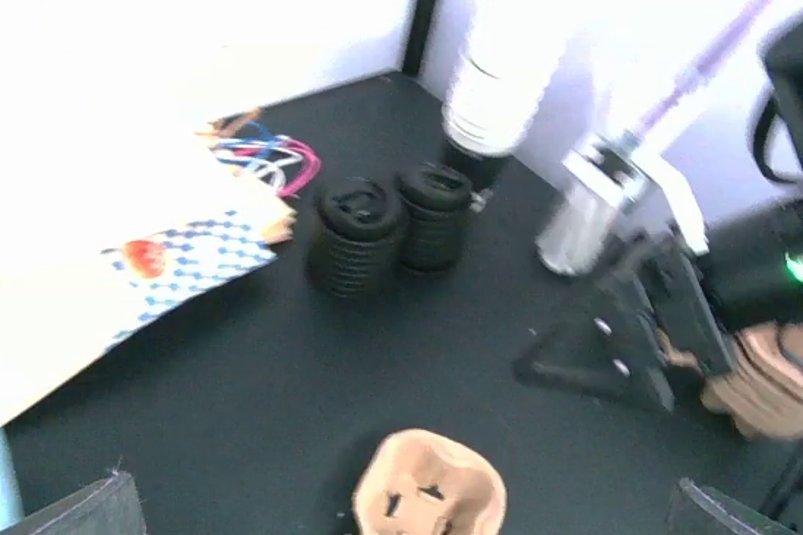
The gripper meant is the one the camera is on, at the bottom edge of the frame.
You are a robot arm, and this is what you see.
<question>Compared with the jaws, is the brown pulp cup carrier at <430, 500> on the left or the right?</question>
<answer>Right.</answer>
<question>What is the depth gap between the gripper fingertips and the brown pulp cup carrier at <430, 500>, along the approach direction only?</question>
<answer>Around 0.282 metres.</answer>
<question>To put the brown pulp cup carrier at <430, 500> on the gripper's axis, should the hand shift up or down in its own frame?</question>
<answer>Down.</answer>
